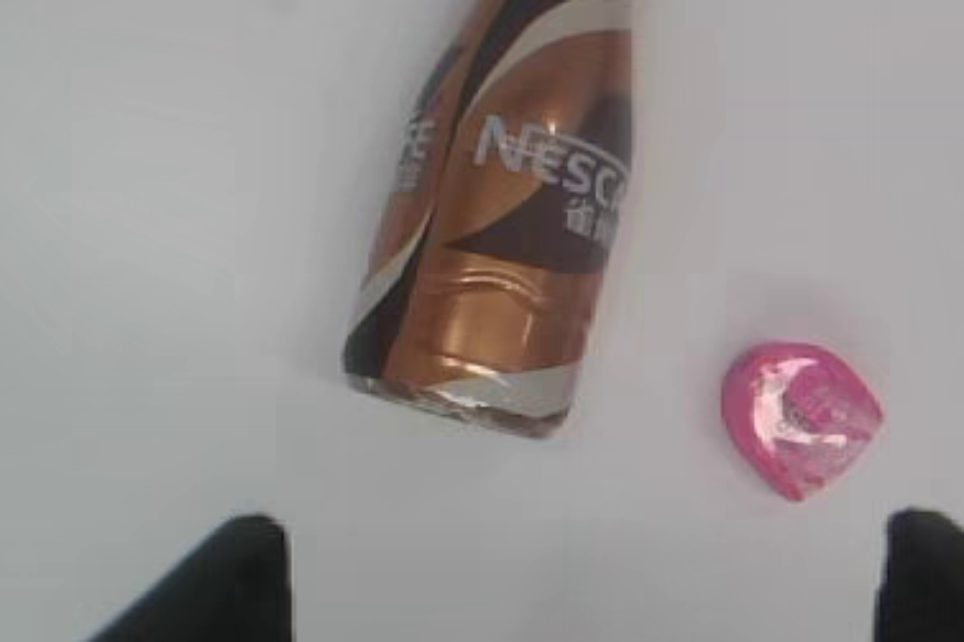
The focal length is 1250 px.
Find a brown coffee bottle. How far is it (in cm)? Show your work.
Position in the image: (507, 190)
Edge pixels: (429, 74), (629, 128)
Apparent size = √((629 − 429)² + (128 − 74)²) = 207 px
Physical size ≈ 5.0 cm
Depth = focal length × physical size / apparent size = 1250 × 5.0 / 207 = 30.2 cm
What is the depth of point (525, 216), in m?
0.288
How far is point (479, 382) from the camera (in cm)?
28.3
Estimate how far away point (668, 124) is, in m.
0.354
